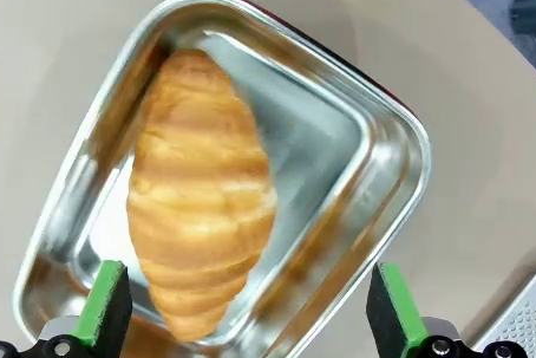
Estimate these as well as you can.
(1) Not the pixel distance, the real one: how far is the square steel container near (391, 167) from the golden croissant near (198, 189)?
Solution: 84 millimetres
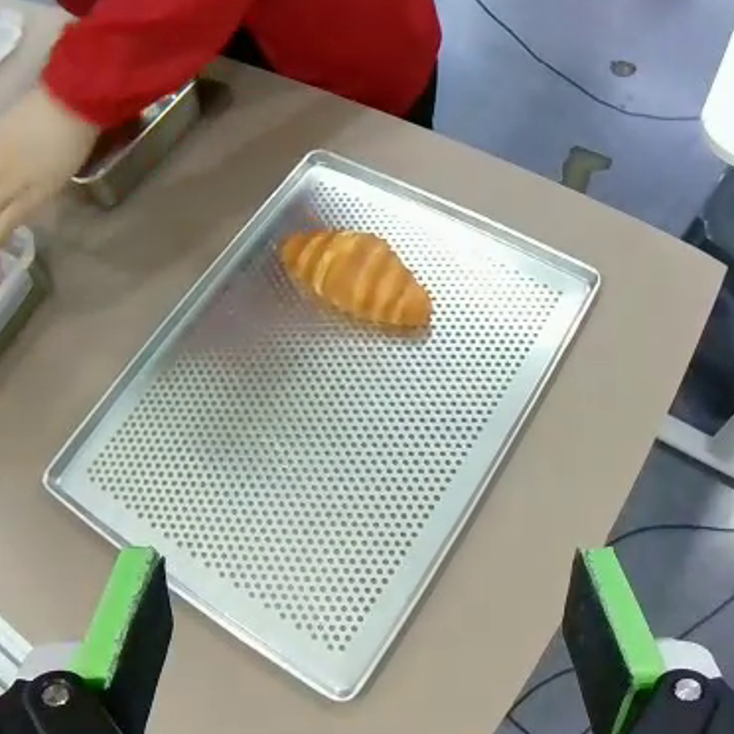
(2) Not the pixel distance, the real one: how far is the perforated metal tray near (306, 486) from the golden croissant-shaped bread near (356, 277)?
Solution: 171 millimetres
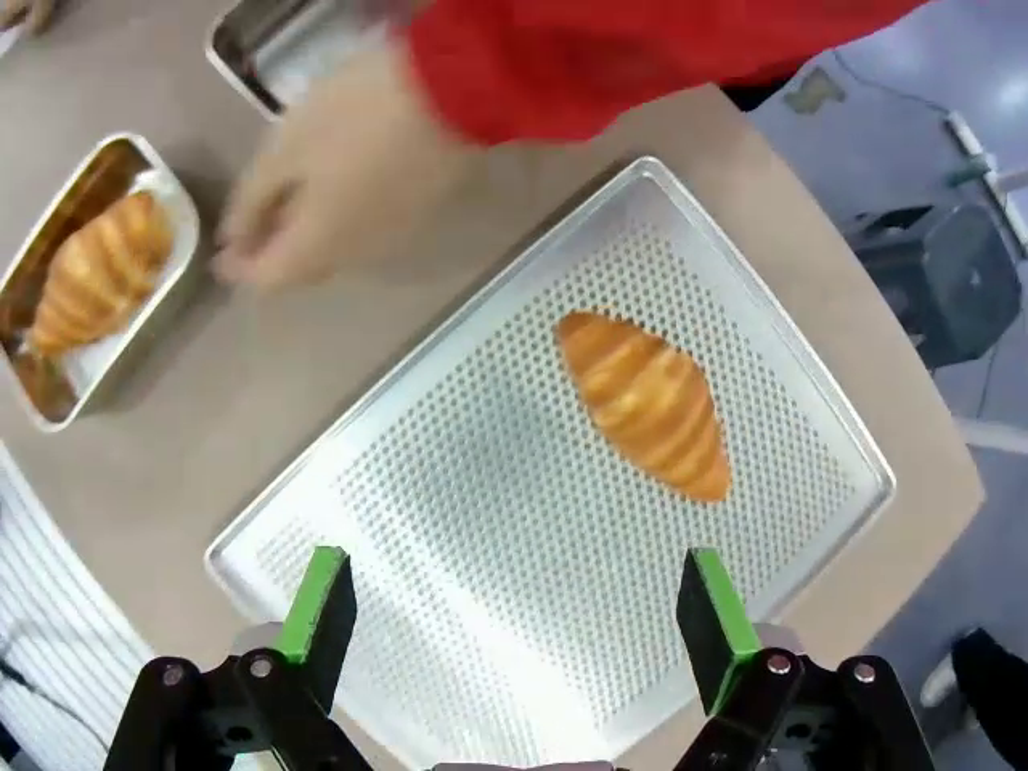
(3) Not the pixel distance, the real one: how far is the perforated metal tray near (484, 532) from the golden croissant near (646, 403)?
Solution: 133 millimetres
